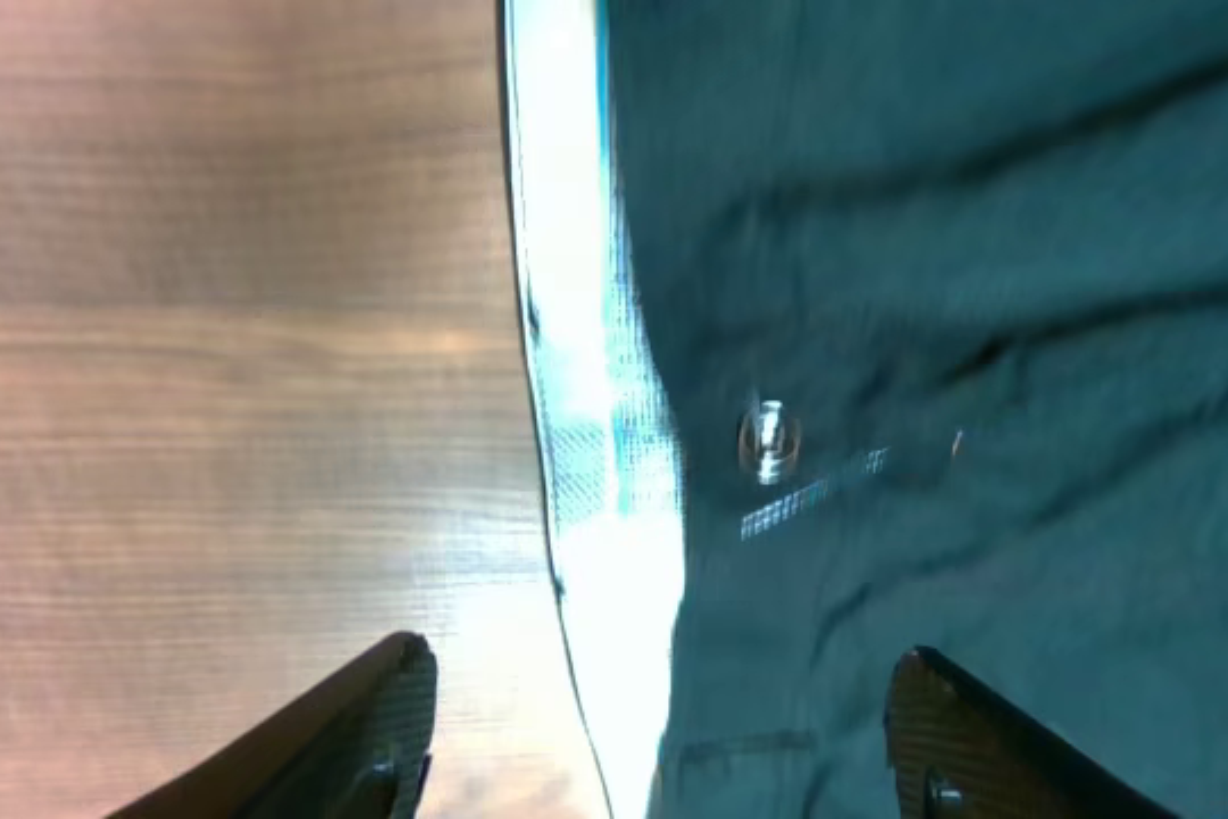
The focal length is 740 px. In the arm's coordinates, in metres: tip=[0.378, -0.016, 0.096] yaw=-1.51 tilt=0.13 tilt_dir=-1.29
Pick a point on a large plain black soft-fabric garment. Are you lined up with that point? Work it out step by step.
Large plain black soft-fabric garment: pixel (1010, 214)
Going straight down, the gripper lands at: (611, 374)
Error right in the image ≈ 0.098 m
Error up in the image ≈ 0.041 m
Image right, in the arm's axes = (cos(yaw), sin(yaw)) = (cos(-1.51), sin(-1.51)) = (0.061, -0.998)
Image up, in the arm's axes = (-sin(yaw), cos(yaw)) = (0.998, 0.061)
Move = error right × image right + error up × image up = 0.098 × (0.061, -0.998) + 0.041 × (0.998, 0.061) = (0.047, -0.095) m
New position = tip + move = (0.378, -0.016) + (0.047, -0.095) = (0.425, -0.111) m
Length of the move = √(0.047² + (-0.095)²) = 0.106 m
Lined up (within 0.02 m)? 0.106 ≥ 0.02, so no
